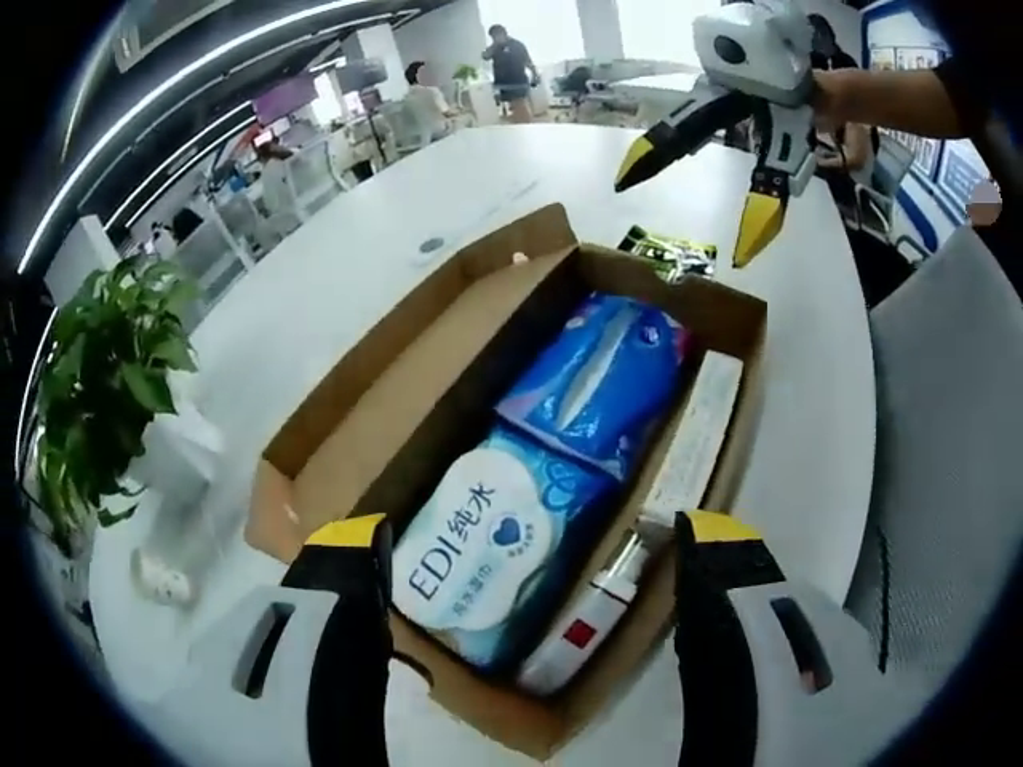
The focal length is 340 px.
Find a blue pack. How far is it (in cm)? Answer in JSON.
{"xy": [592, 398], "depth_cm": 20.6}
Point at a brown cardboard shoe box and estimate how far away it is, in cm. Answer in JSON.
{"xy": [395, 454], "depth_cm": 16.8}
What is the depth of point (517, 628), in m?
0.14
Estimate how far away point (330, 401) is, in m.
0.27
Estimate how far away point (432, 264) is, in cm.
43.1
